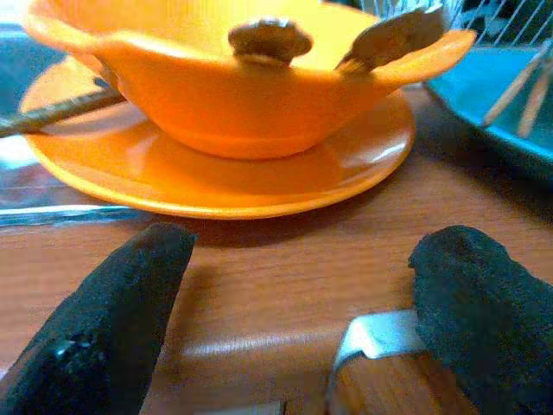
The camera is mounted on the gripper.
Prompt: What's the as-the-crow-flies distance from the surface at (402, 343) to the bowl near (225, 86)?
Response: 3.6 inches

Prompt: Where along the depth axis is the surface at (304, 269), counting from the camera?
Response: 4.9 inches

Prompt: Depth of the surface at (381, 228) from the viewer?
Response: 5.5 inches

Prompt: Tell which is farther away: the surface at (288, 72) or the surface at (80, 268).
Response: the surface at (80, 268)

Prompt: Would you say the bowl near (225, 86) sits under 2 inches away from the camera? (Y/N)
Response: N

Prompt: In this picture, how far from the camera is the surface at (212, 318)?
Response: 4.2 inches

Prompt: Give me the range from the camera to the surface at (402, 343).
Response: 4.0 inches

